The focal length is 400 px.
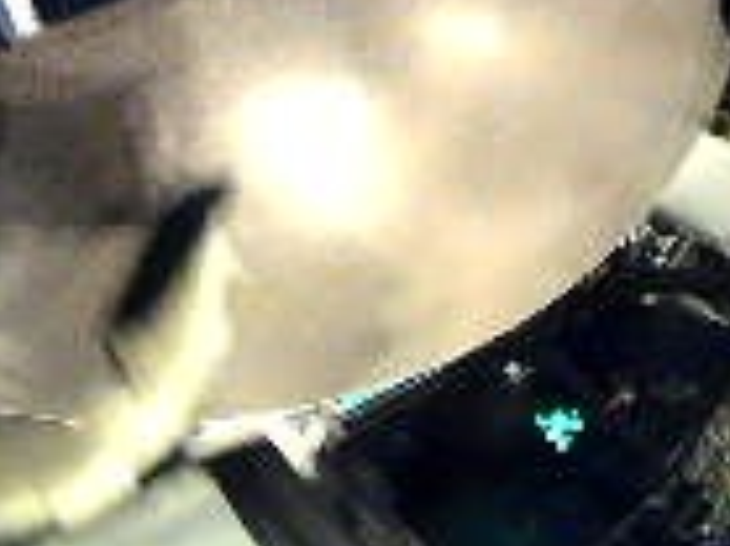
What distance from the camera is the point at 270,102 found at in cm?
6.5

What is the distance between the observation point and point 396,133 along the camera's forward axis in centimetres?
8.4

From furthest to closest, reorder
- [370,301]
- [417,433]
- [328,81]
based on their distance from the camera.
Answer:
[417,433]
[370,301]
[328,81]

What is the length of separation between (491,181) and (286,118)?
67 millimetres

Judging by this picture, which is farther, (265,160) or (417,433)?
(417,433)

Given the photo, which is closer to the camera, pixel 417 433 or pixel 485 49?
pixel 485 49

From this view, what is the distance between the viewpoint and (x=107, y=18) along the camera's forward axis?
4.1 cm

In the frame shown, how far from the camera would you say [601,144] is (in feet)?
0.46

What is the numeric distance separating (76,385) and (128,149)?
70 mm

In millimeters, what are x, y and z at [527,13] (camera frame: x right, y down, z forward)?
(44, -58, 84)

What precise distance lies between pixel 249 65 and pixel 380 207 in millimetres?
48

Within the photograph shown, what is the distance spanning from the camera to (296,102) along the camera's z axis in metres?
0.07

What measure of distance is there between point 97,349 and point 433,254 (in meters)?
0.09

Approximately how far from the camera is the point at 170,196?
0.07 metres

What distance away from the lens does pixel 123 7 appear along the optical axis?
41 millimetres

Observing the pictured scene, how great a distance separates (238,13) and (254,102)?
0.054 ft

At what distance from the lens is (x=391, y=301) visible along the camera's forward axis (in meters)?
0.12

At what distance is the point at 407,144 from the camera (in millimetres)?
88

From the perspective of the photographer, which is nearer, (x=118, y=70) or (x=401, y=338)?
(x=118, y=70)

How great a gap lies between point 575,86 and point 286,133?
0.10 metres

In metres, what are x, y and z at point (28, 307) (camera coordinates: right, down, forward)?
(-0.068, 0.014, 0.068)

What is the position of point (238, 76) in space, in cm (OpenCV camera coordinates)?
(-2.0, -3.2, 5.8)

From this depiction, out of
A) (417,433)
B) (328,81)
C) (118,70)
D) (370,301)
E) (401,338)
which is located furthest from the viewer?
(417,433)
